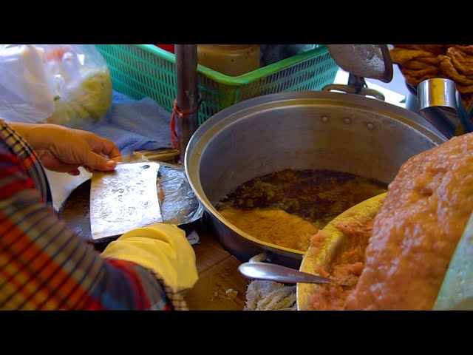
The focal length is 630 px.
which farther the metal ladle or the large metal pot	the large metal pot
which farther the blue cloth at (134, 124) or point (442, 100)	the blue cloth at (134, 124)
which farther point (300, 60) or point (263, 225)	point (300, 60)
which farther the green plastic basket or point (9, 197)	the green plastic basket
